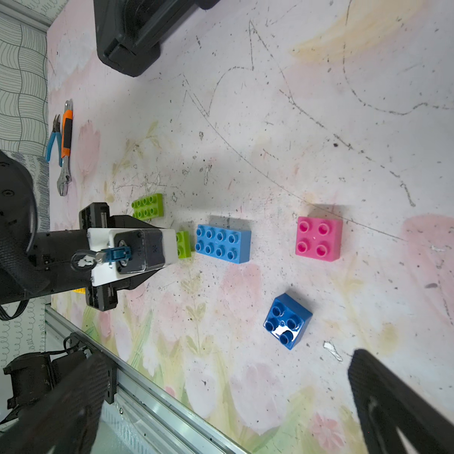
Fingertips to the pink square brick, what's the distance? (Unit: cm) Number only. Answer: 13.9
